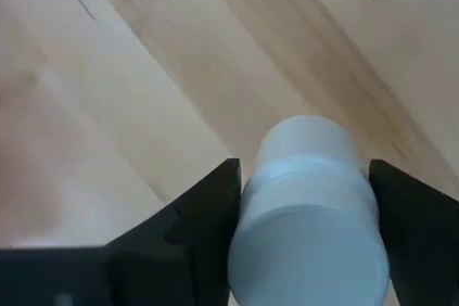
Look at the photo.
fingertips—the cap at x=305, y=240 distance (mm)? Around 34 mm
